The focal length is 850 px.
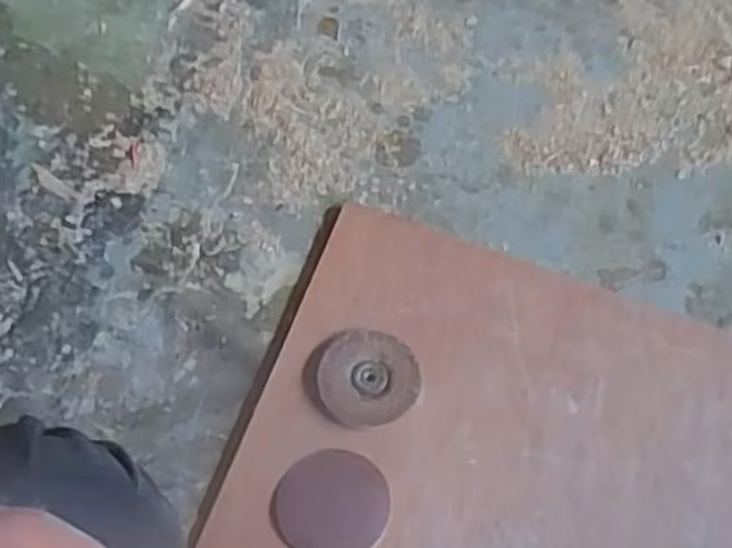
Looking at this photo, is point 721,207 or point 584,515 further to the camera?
point 721,207

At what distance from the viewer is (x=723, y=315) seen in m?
0.826

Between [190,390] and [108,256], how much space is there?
6.27 inches

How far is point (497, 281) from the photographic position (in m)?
0.811

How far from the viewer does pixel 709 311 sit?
82.6 cm

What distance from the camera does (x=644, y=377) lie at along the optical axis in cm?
77.9

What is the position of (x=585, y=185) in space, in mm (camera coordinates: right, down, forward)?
(223, -86, 878)

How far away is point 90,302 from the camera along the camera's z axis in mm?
808

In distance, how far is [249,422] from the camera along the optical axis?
757 millimetres

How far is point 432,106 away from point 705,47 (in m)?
0.304

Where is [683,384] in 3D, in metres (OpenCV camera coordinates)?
(0.294, 0.105, 0.777)

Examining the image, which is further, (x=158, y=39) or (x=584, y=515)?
(x=158, y=39)

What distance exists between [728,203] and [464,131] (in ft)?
0.910

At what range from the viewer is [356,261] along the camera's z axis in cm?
81.5

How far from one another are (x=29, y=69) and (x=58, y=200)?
0.159 metres

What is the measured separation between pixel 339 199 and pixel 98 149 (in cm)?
24.9

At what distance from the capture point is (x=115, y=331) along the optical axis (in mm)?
800

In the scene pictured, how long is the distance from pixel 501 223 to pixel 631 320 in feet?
0.524

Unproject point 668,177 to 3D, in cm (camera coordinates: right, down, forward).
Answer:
(30.9, -9.4, 88.6)

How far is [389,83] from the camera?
3.045 feet
